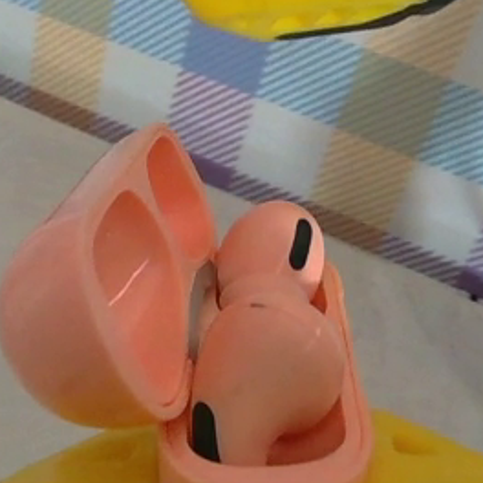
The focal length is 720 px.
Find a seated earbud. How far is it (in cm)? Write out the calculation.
Position in the image: (271, 363)
Edge pixels: (194, 368), (339, 392)
Apparent size = √((339 − 194)² + (392 − 368)²) = 147 px
True size ≈ 1.5 cm
Depth = focal length × true size ÷ apparent size = 720 × 1.5 ÷ 147 = 7.3 cm
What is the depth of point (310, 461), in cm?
7.0
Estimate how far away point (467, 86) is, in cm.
67.5
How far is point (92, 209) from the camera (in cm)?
6.7
